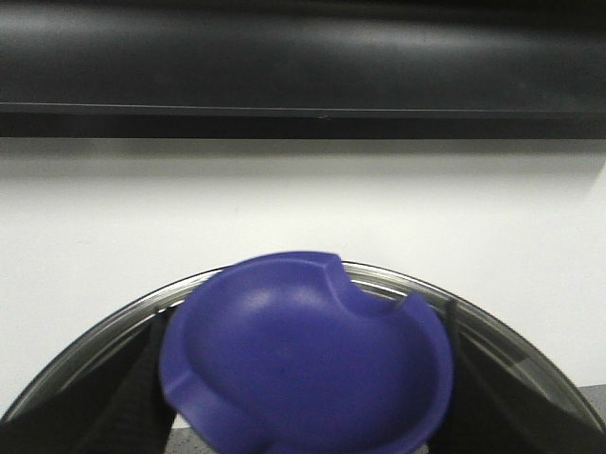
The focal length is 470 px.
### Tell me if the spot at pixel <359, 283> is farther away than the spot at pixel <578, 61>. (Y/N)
N

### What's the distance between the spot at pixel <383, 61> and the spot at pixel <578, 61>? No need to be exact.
17 cm

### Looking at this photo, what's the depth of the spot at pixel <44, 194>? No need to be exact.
38 cm

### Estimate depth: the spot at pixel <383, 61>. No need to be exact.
35 cm

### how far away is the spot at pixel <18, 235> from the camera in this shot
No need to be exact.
39 cm

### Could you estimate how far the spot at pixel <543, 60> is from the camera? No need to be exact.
38 cm

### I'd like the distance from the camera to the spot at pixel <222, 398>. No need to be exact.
9 cm

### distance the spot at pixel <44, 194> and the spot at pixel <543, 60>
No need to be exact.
42 cm

